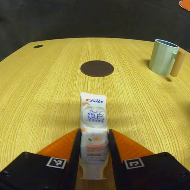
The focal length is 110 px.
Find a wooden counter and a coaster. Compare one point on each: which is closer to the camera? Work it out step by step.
Wooden counter: at (30, 102), depth: about 12.9 cm
Coaster: at (97, 68), depth: about 18.5 cm
Depths: 12.9 < 18.5
Closer to the camera: wooden counter
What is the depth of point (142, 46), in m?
0.288
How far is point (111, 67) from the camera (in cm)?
18.9
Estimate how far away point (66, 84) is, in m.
0.155
